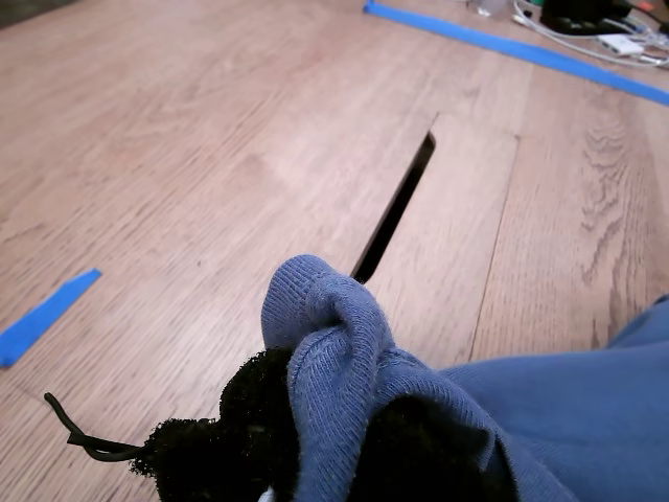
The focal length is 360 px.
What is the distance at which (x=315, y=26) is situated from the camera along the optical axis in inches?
19.30

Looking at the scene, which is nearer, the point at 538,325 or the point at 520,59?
the point at 538,325

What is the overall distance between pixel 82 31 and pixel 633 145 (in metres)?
0.61

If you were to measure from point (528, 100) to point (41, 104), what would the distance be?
1.589ft

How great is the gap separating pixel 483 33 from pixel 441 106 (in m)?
0.23

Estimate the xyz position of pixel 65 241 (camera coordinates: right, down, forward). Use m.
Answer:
(-0.171, -0.004, 0.229)

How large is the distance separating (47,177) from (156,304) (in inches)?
5.75

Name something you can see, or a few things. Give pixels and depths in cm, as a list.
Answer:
- tape strip (502, 44): 50.3 cm

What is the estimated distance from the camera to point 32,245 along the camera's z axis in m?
0.23

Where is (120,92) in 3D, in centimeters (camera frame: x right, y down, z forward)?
(-20.5, -14.7, 34.5)

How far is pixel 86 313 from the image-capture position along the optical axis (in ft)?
0.66

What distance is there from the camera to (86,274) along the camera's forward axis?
0.22 m

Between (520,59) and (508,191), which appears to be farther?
(520,59)

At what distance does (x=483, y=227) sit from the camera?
0.28m

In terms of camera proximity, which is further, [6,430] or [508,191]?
[508,191]

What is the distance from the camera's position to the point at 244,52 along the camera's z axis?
422mm

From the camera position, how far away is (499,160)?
33.4cm

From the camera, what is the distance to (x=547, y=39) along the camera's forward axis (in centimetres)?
53.4
